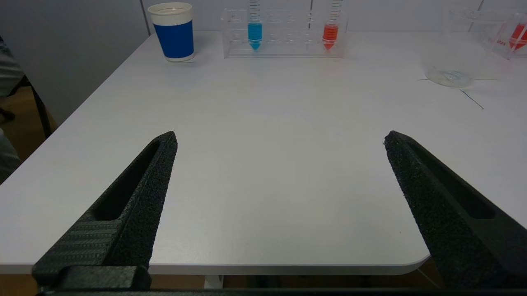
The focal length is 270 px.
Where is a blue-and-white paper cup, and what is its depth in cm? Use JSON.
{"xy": [171, 15], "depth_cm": 45.6}
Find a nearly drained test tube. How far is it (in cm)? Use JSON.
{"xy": [255, 23], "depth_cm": 50.6}
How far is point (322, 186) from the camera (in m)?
0.274
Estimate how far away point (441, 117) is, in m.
0.367
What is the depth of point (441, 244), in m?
0.080
